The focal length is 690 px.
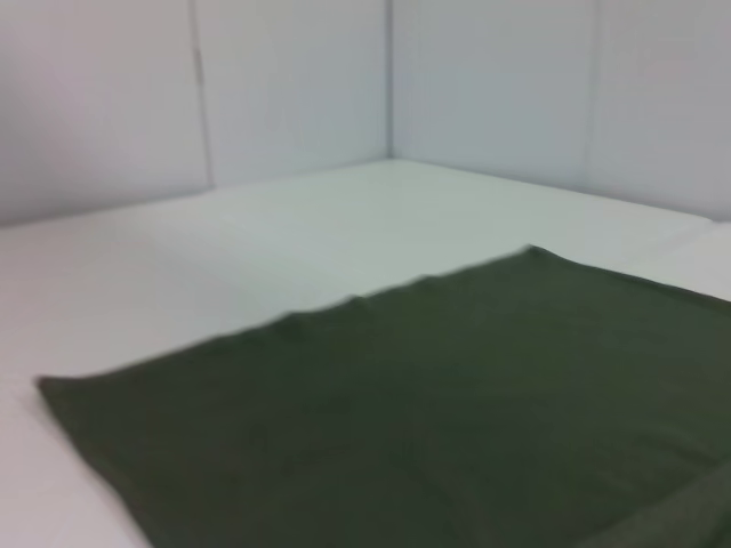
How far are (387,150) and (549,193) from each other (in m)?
0.337

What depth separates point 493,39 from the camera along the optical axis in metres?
1.065

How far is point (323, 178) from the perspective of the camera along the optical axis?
112.6 centimetres

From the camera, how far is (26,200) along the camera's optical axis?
870 mm

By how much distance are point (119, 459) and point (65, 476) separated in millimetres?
29

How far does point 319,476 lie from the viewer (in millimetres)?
378

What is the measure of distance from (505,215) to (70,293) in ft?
1.740

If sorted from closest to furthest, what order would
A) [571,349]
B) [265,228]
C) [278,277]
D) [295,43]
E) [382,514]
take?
[382,514] < [571,349] < [278,277] < [265,228] < [295,43]

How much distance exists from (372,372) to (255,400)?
0.086 m

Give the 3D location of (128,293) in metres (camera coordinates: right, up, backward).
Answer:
(-0.214, -0.015, -0.652)

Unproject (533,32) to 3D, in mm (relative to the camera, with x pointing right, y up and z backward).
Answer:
(254, 354, -1011)

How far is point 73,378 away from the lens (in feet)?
1.620

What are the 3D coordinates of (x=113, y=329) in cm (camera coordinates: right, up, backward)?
(-20.1, -4.2, -57.7)

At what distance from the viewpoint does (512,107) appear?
107.1 centimetres

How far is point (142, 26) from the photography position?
89.8 centimetres

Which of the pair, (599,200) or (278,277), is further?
(599,200)

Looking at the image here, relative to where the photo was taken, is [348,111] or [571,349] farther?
[348,111]

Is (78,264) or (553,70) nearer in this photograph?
(78,264)

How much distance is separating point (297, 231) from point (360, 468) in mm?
497

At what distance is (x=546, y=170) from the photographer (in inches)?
41.51

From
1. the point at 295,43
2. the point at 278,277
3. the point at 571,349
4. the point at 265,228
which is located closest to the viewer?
the point at 571,349

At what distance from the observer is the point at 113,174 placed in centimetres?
92.7

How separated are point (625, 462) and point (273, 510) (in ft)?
0.631
